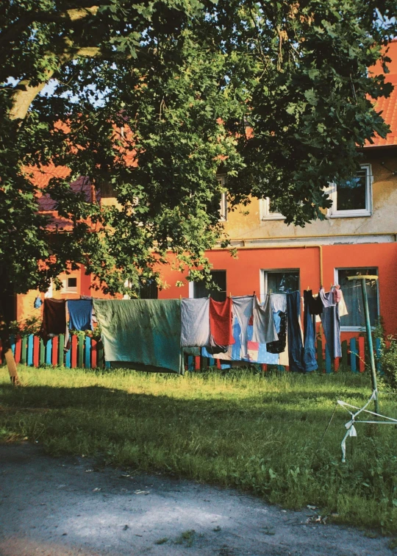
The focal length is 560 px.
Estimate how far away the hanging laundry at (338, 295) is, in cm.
1197.7
